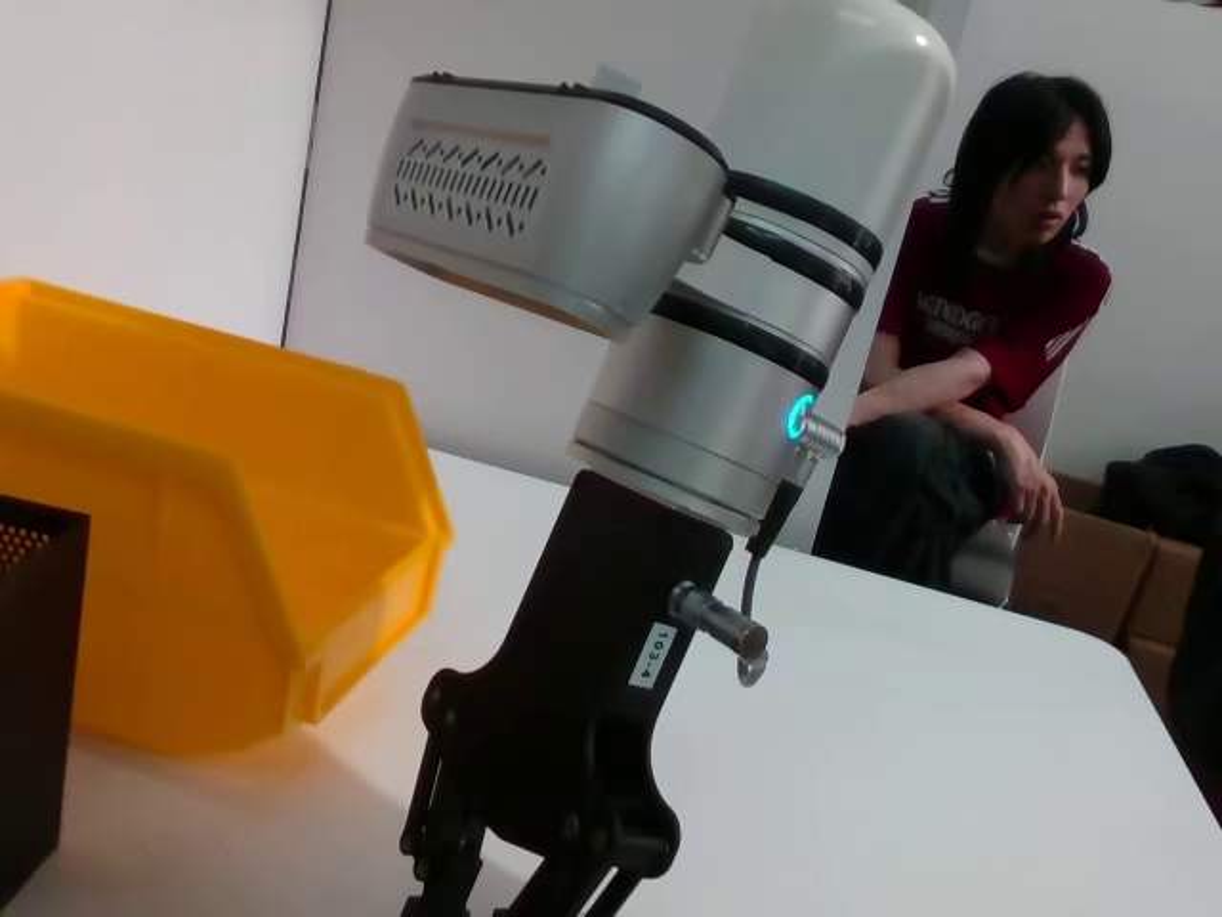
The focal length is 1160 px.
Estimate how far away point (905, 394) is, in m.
1.72
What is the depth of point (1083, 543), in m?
2.54
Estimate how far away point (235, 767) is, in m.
0.42
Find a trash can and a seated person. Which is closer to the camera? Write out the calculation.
Trash can: pixel (212, 516), depth ≈ 36.7 cm
Seated person: pixel (974, 323), depth ≈ 175.6 cm
Comparison: 36.7 < 175.6
Closer: trash can
